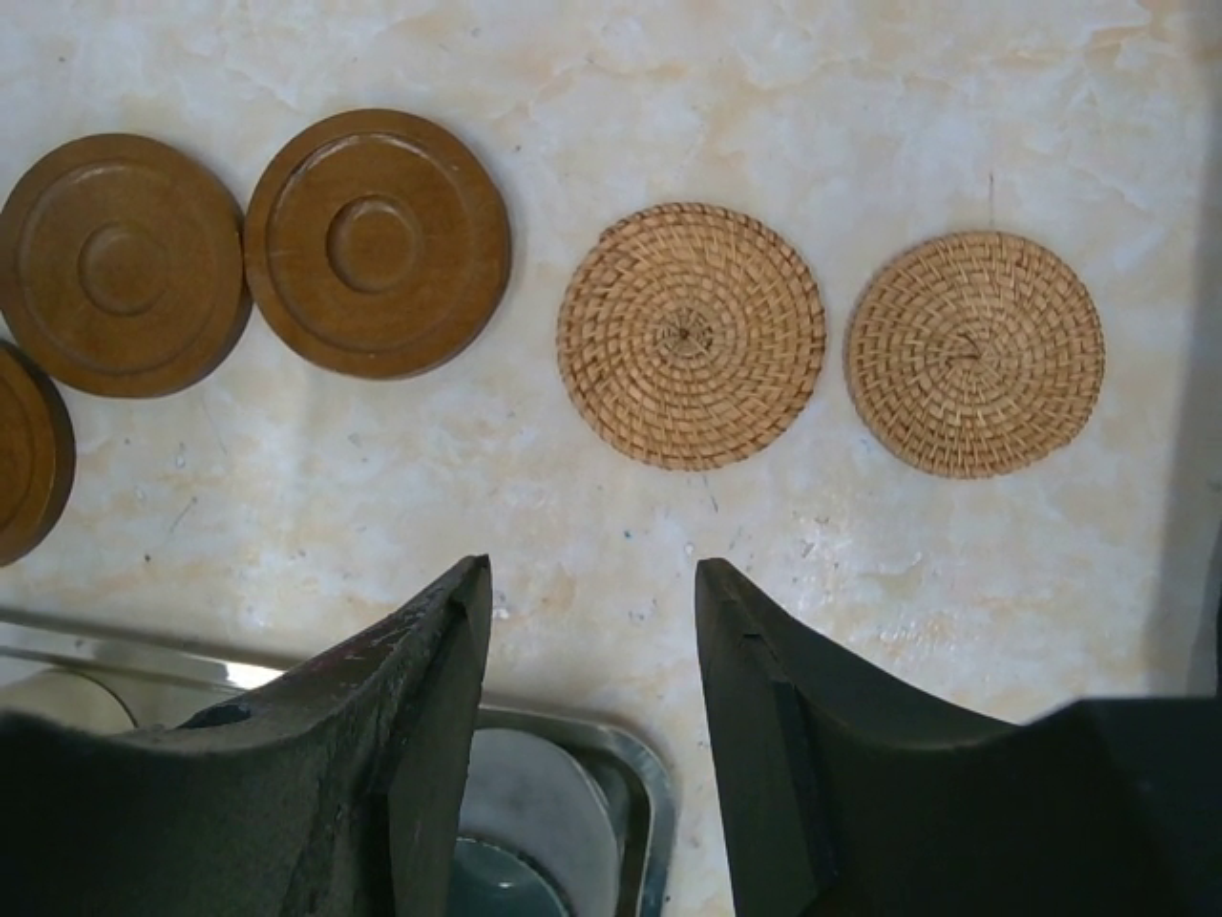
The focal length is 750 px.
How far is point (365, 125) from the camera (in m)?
0.299
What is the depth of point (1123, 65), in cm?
29.1
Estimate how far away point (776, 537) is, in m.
0.306
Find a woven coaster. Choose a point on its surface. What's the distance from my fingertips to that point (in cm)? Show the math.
Where the fingertips would meet: at (592, 566), depth ≈ 14.9 cm
Woven coaster: at (690, 342), depth ≈ 30.0 cm
Ahead = object depth − fingertip depth = 30.0 − 14.9 = 15.1 cm
Right of the fingertips ≈ 3.6 cm
Down from the fingertips ≈ -6.9 cm
Total distance = √(ahead² + right² + down²) = √(15.1² + 3.6² + (-6.9)²) = 17.0 cm
